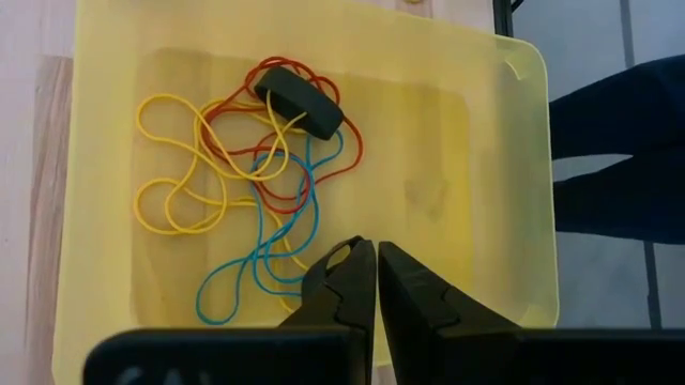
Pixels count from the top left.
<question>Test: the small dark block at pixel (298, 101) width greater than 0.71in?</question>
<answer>Yes</answer>
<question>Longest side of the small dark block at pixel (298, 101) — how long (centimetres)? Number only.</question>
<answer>5.5</answer>
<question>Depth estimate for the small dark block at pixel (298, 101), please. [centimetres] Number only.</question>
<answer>20.9</answer>
